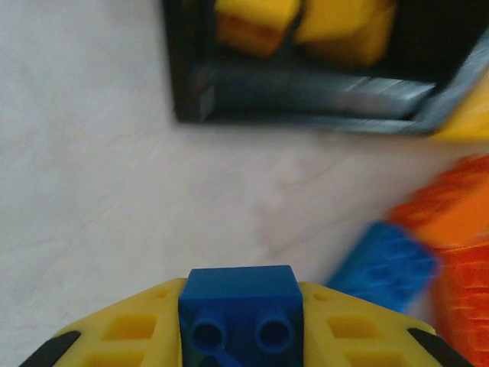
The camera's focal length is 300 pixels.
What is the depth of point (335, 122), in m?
0.129
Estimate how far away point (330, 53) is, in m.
0.154
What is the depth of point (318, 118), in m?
0.128
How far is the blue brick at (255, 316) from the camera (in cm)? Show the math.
True span: about 2.9 cm
Edge pixels: (179, 316), (302, 316)
Span in the image = 302 - 179 = 123 px
Depth = focal length * true span / span in the image = 300 * 2.9 / 123 = 7.1 cm
